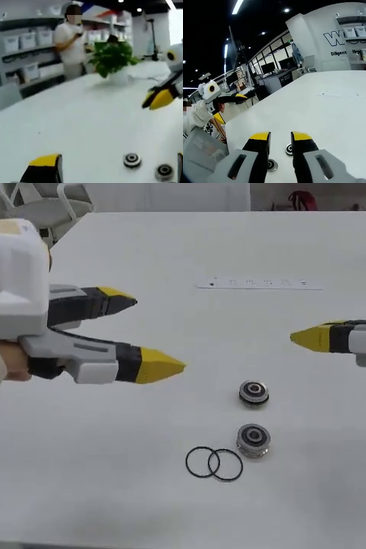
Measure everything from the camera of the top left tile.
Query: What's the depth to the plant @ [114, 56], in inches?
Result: 32.5
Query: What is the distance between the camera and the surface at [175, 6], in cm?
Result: 357.0
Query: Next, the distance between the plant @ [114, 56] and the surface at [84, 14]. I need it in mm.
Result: 3107
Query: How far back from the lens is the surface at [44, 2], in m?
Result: 2.408
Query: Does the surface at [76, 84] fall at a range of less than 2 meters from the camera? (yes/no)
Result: yes
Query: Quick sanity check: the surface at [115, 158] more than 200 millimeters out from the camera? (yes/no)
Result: yes
